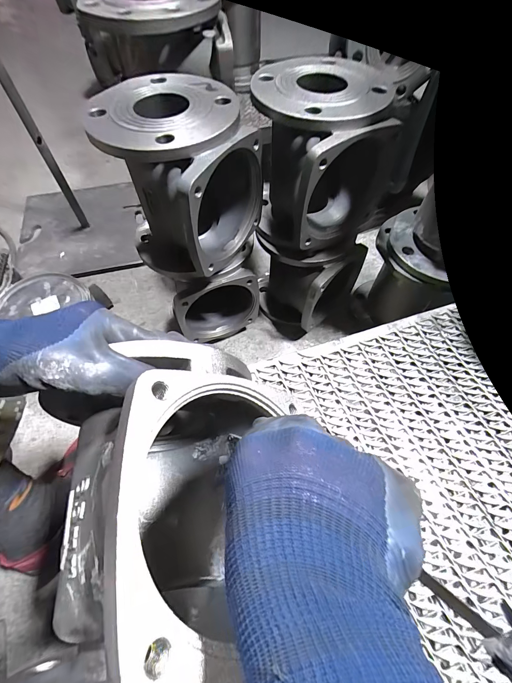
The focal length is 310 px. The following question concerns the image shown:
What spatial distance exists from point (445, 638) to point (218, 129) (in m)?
0.540

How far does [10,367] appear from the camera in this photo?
0.191 meters

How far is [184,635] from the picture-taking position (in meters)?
0.135

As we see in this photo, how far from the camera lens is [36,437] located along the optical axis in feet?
1.827

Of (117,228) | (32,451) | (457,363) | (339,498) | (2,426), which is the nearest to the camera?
(339,498)

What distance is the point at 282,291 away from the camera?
0.642m

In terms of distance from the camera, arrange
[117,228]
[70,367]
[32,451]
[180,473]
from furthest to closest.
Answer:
1. [117,228]
2. [32,451]
3. [180,473]
4. [70,367]

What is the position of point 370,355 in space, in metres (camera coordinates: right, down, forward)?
(0.154, 0.020, 0.417)

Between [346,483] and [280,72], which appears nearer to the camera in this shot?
[346,483]

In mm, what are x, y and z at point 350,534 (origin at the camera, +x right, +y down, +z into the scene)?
(37, 76, 123)

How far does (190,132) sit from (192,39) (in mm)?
185

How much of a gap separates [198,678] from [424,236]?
52.9cm

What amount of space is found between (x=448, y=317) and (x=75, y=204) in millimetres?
875

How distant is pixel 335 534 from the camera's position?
122mm

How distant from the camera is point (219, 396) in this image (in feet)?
0.734

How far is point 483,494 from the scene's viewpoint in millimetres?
334

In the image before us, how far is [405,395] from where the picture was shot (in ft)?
1.286

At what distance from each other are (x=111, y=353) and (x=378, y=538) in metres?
0.181

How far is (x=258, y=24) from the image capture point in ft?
2.540

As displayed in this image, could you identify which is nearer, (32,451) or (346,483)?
(346,483)

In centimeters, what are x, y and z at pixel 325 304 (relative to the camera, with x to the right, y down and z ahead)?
(14.1, -7.6, 62.8)

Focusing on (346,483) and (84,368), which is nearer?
(346,483)

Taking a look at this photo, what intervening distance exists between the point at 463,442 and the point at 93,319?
0.406 meters
